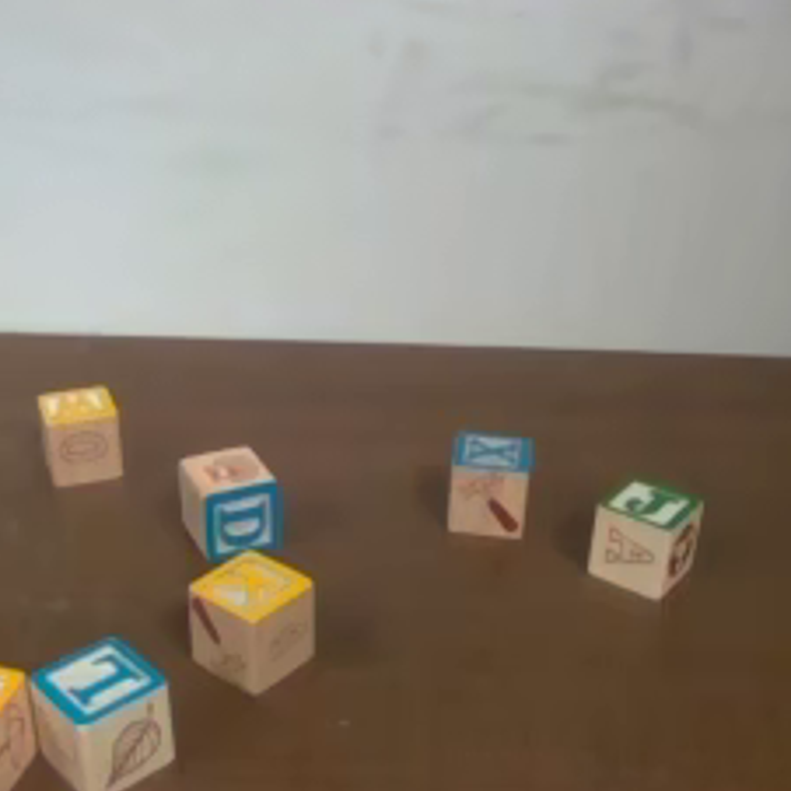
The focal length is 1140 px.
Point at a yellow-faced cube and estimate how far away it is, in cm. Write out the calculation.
Position in the image: (250, 596)
Opposite edges: (252, 554), (252, 691)
Size in pixels = 691 − 554 = 137 px
Actual size ≈ 4.6 cm
Distance = focal length × actual size ÷ size in pixels = 1140 × 4.6 ÷ 137 = 38.3 cm
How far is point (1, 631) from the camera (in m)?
0.406
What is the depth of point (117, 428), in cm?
49.5
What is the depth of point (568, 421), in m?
0.561
